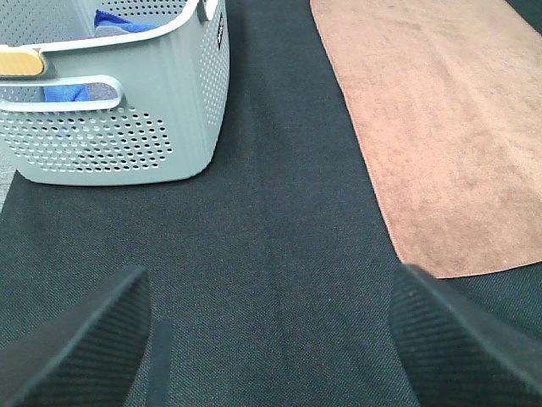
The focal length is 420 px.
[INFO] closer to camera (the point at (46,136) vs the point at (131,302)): The point at (131,302)
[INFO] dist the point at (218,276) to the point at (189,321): 4.8 cm
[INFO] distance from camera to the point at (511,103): 53.9 cm
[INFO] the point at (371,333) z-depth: 35.6 cm
